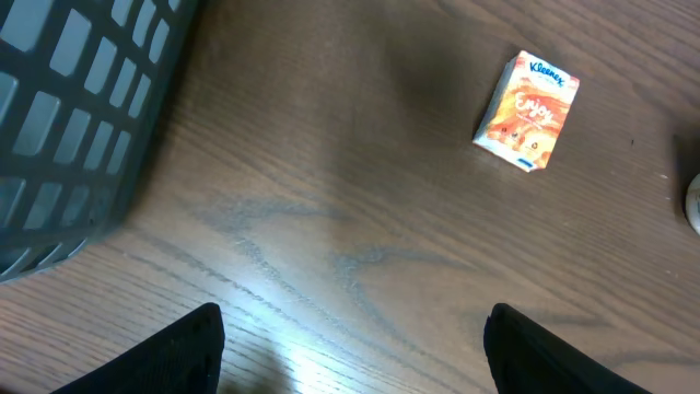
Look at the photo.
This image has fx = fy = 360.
Operator: what sideways move puts the gripper in line with the small orange tissue pack?
A) 118 millimetres to the right
B) 118 millimetres to the left
Robot: A) 118 millimetres to the right
Operator: Robot self-check: advance 400 millimetres in gripper direction; still short of the small orange tissue pack?
A) Yes
B) No
Robot: B) No
